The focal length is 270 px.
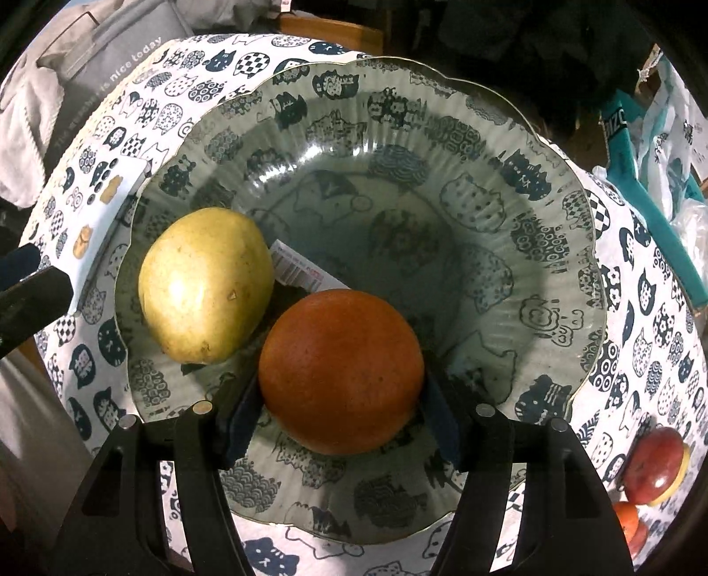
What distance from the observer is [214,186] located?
0.565 ft

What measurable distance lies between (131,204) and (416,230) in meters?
0.24

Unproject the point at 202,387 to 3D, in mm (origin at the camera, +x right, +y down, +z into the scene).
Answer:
(-86, 61, 144)

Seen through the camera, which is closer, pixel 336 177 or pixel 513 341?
pixel 513 341

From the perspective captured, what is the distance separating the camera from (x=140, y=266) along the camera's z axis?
0.418 ft

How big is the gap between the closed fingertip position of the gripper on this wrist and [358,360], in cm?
4.6

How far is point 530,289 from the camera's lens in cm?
12.6

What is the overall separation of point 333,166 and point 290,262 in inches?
2.77

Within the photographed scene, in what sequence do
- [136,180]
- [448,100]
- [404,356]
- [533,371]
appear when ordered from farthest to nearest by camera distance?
[136,180] > [448,100] > [533,371] > [404,356]

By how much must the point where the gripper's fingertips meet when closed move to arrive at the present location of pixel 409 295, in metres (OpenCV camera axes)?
(0.035, -0.032, 0.015)

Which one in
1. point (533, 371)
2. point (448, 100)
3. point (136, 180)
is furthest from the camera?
point (136, 180)

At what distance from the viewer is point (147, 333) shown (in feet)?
0.41

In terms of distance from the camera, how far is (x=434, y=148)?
0.514 ft

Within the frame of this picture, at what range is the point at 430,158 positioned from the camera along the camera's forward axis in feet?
0.51

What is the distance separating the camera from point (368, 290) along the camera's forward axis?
14.8 cm

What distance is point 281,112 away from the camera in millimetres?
172

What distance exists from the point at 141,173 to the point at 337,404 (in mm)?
251

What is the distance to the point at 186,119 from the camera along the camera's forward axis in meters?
0.19

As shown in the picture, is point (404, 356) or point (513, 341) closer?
point (404, 356)

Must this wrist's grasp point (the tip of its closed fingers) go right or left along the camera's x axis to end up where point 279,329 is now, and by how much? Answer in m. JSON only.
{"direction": "left", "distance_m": 0.024}

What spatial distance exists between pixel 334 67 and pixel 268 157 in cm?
8.1

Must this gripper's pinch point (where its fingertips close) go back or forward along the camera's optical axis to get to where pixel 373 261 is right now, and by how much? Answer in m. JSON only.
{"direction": "forward", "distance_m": 0.023}

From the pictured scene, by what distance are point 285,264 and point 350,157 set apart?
0.08 metres

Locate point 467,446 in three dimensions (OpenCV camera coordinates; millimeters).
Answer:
(35, 44, 61)

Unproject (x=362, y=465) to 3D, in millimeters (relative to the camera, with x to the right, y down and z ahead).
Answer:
(11, 96, 123)

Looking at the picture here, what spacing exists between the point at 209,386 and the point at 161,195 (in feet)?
0.41

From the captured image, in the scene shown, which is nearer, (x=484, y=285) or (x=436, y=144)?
(x=484, y=285)
